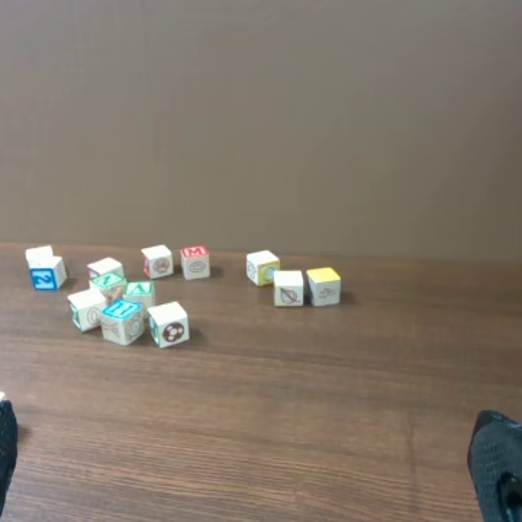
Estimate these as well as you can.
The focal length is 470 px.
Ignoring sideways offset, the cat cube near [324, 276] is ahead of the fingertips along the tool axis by 38.4 centimetres.
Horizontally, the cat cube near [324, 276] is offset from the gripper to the right.
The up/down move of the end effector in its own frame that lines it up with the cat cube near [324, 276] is 15.5 centimetres down.
